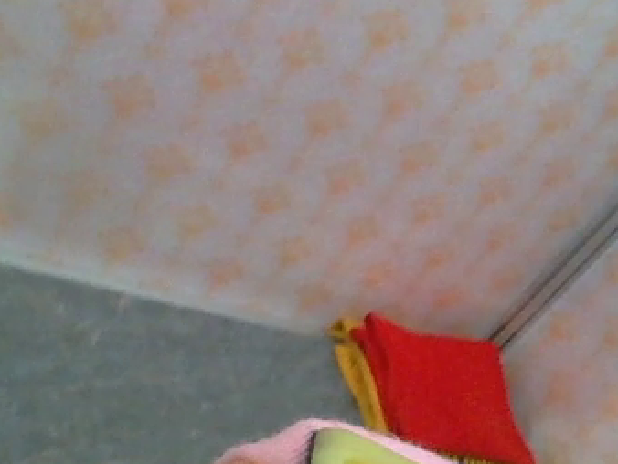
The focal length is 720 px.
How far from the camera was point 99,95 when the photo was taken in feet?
2.407

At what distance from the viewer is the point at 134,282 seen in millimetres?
884

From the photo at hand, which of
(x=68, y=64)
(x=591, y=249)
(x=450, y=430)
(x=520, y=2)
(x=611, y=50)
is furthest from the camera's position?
(x=591, y=249)

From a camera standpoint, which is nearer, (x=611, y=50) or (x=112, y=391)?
(x=112, y=391)

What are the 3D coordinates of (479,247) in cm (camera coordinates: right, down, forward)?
(24.6, 2.2, 104.2)

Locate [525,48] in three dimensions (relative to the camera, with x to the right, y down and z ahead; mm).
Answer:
(254, -216, 839)

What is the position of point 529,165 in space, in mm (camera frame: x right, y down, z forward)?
(294, -89, 961)

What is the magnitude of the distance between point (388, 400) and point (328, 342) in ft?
0.417

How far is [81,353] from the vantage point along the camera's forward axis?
0.746m

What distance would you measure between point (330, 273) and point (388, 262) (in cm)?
8.5

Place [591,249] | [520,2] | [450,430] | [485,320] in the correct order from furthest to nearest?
1. [485,320]
2. [591,249]
3. [450,430]
4. [520,2]

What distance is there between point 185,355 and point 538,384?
569 mm

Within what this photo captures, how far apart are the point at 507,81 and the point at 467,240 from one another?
0.252 meters

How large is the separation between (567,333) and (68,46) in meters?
0.808

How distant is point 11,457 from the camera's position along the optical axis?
2.026 feet

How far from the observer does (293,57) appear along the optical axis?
76.5cm

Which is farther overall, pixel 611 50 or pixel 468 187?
pixel 468 187

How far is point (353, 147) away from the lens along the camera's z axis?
0.865 metres

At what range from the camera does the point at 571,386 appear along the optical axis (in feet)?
3.466

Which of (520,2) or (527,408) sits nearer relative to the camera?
(520,2)

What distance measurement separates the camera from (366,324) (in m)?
1.007

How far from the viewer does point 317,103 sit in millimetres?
810

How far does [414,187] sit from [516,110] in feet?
0.521
